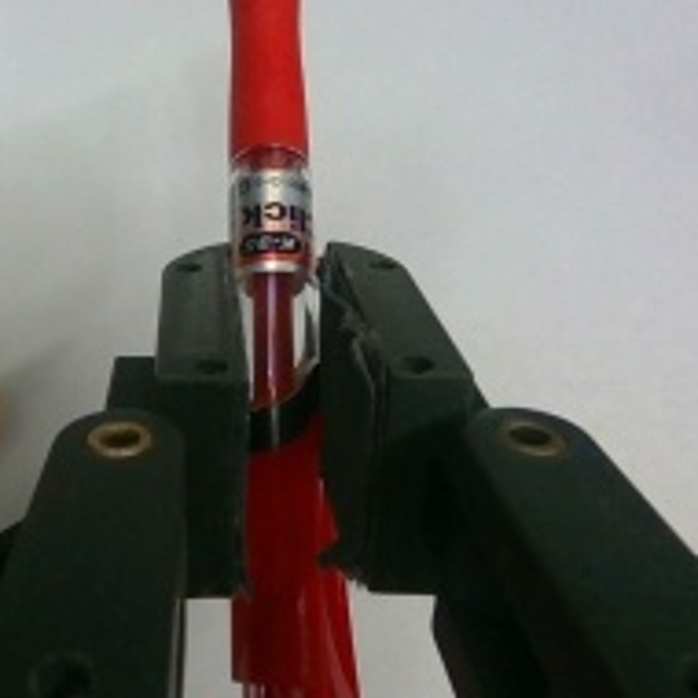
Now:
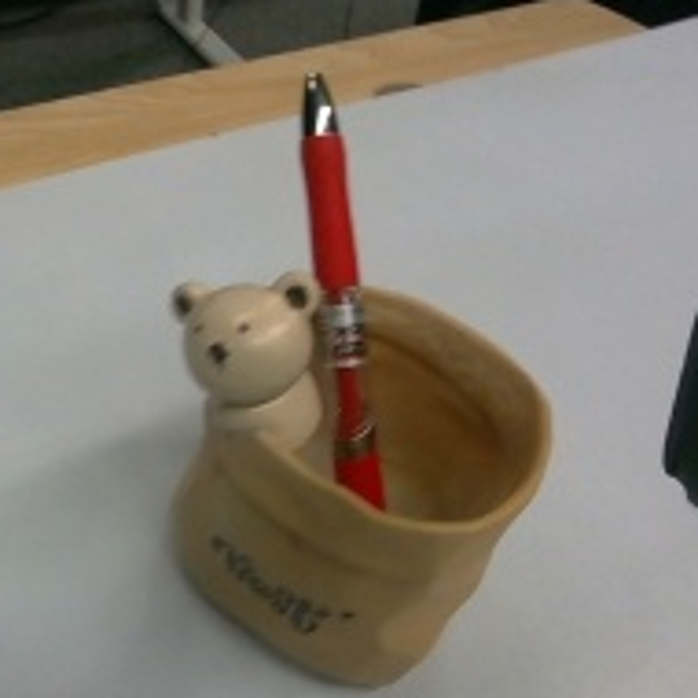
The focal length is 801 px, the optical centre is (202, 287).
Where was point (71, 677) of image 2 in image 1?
out of view
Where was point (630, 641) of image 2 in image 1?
hidden
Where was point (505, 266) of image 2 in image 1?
out of view
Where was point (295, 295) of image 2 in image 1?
moved
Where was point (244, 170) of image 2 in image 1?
out of view
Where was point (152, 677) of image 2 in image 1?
out of view
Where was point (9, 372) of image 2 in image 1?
out of view
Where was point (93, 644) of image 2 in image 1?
out of view
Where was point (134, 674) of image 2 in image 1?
out of view
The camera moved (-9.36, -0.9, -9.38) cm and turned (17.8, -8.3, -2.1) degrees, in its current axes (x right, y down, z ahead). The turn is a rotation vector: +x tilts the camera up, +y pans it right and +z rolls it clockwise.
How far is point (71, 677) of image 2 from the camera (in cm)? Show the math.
Same point in image 1: out of view, so can't triangulate
Estimated depth: about 20.7 cm
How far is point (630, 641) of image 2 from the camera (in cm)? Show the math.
Same point in image 1: hidden, so can't triangulate
Estimated depth: about 22.4 cm
